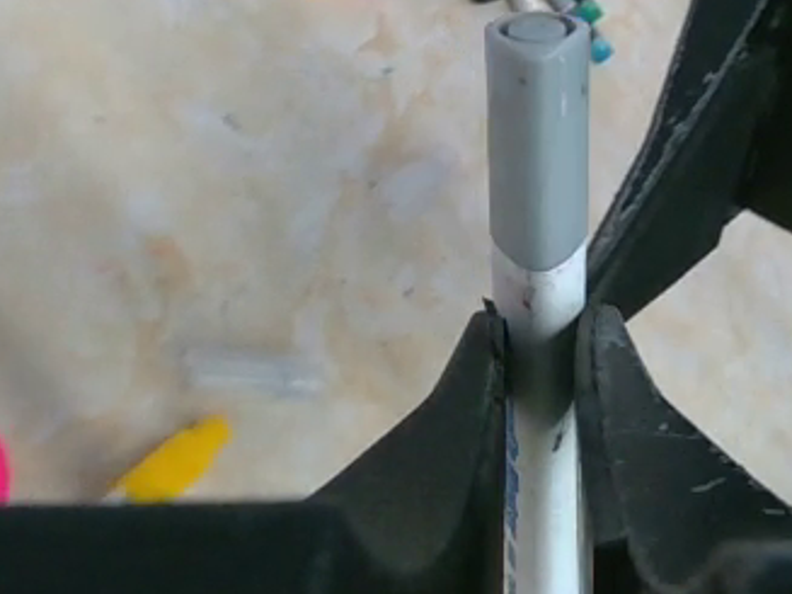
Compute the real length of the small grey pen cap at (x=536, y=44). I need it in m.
It comes to about 0.03 m.
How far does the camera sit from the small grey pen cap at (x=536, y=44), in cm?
About 12 cm from the camera.
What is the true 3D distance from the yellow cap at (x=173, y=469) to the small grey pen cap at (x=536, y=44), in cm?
Straight line: 20 cm.
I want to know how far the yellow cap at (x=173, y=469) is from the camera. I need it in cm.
Estimated at 27 cm.
